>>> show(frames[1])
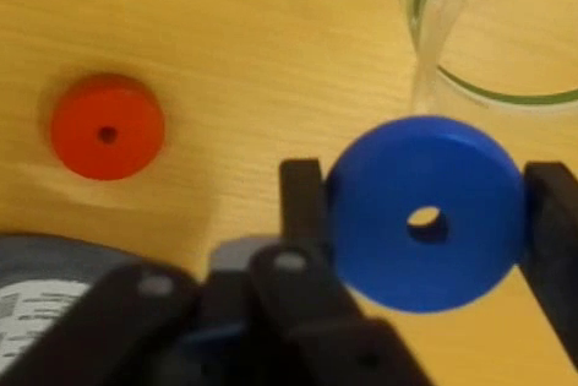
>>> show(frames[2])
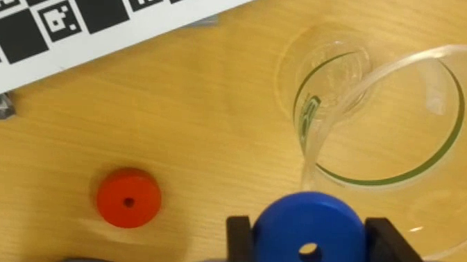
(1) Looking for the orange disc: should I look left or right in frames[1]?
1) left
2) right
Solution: 1
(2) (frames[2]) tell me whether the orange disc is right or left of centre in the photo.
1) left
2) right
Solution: 1
